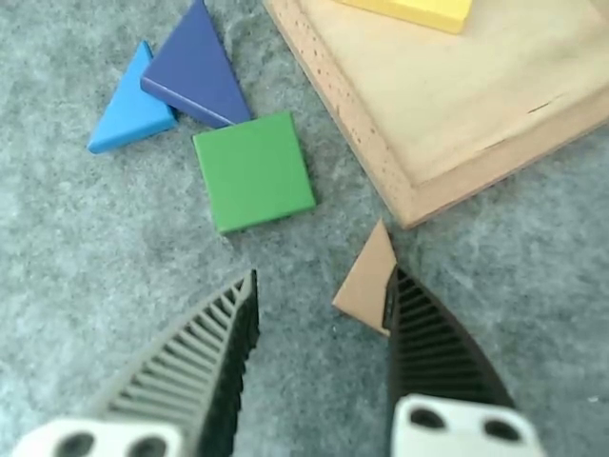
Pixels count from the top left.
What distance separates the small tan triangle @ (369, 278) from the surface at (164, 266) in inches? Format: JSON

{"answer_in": 2.6}

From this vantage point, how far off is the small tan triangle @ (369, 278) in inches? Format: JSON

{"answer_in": 5.2}

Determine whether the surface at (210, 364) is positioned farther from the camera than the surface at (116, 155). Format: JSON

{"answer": false}

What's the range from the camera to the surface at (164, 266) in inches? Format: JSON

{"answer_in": 5.7}

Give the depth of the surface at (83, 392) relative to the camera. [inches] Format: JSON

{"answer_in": 5.4}

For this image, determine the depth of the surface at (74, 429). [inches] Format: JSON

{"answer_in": 2.9}

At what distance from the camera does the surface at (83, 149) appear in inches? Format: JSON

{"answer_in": 5.9}

